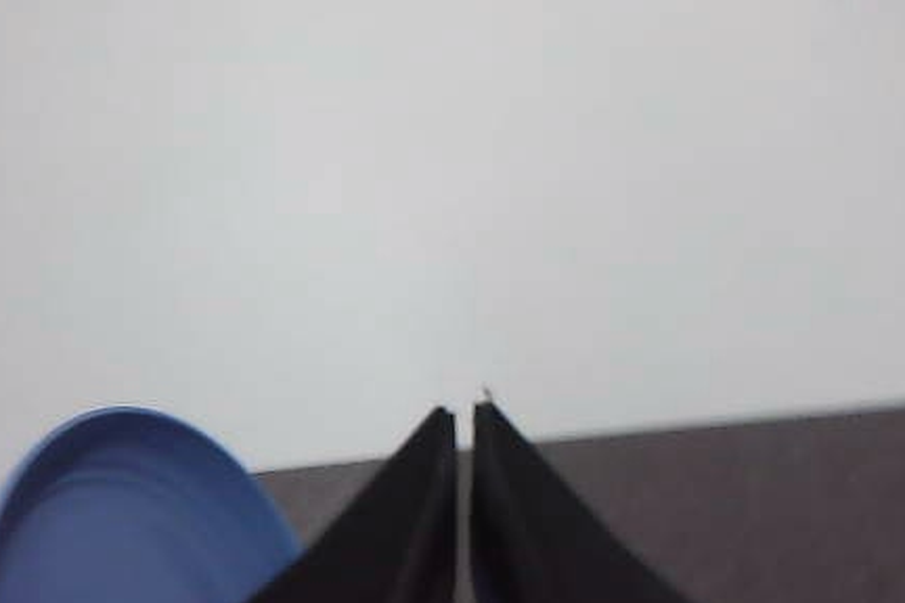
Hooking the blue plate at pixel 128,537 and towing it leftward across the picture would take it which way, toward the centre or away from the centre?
away from the centre
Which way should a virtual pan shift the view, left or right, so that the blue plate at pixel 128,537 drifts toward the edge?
right
